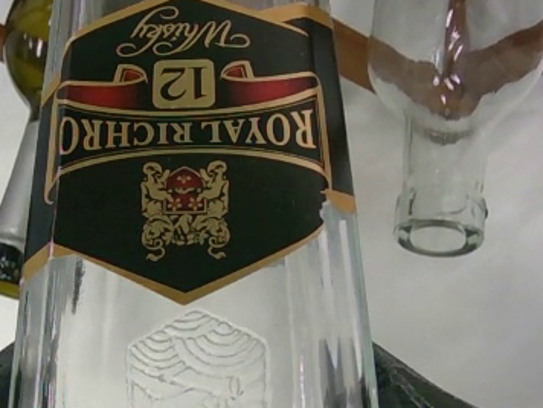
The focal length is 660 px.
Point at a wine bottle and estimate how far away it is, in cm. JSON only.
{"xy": [195, 404], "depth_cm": 10.7}
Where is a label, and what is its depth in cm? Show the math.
Pixel: (195, 167)
Edge pixels: (42, 129), (348, 164)
Size in the image = sqrt((348 - 42)^2 + (164 - 129)^2) = 308 px
Real size ≈ 6.0 cm
Distance = focal length * real size / size in the image = 660 * 6.0 / 308 = 12.9 cm
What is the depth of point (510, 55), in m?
0.26
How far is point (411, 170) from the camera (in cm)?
23.6
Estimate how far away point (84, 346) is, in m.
0.11
